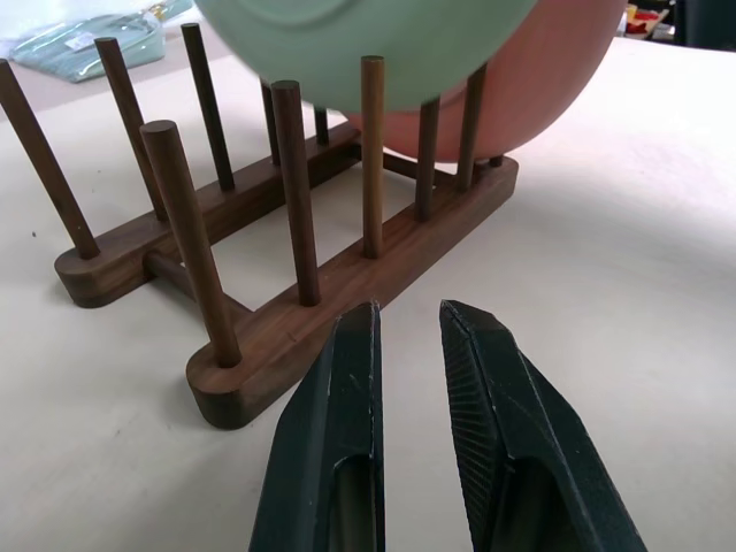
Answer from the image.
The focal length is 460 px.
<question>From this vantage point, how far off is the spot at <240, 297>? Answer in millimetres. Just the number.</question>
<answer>210</answer>
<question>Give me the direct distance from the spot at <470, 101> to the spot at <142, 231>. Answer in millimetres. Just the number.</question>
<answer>168</answer>
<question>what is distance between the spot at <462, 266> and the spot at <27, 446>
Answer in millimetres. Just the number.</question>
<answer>185</answer>
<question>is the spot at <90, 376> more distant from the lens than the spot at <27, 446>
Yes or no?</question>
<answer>Yes</answer>
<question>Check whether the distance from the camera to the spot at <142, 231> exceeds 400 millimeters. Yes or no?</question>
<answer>No</answer>
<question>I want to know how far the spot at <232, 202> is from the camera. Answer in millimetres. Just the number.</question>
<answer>242</answer>
